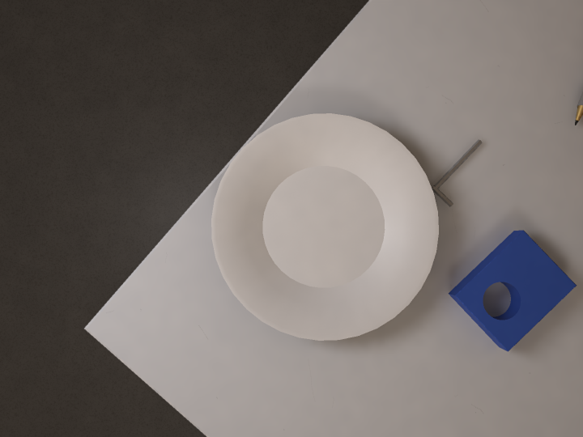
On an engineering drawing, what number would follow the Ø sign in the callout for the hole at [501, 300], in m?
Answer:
0.025
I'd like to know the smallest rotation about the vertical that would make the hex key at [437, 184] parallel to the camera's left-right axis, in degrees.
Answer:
46
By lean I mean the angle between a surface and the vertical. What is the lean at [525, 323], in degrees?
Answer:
90
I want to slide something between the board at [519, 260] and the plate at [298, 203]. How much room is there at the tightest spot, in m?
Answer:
0.023
